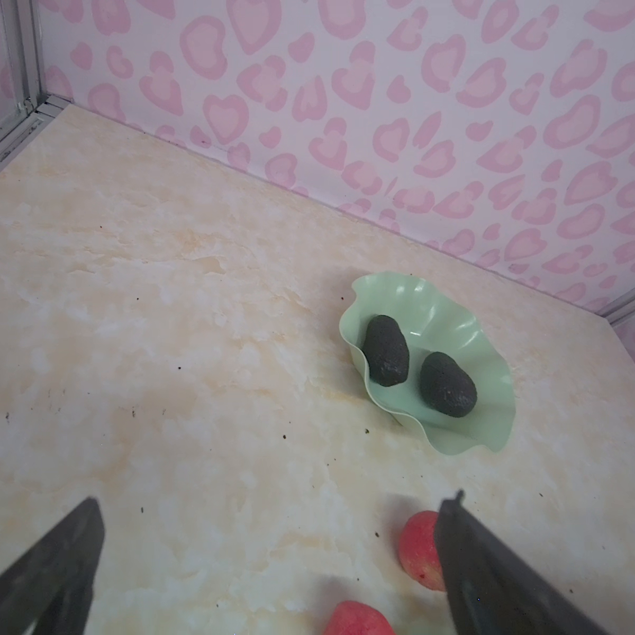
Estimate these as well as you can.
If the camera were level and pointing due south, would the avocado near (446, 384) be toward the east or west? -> west
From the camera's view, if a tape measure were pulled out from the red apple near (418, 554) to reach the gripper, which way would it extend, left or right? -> left
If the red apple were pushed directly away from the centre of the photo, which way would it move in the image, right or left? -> right
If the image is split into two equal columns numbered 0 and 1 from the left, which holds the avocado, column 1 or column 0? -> column 1
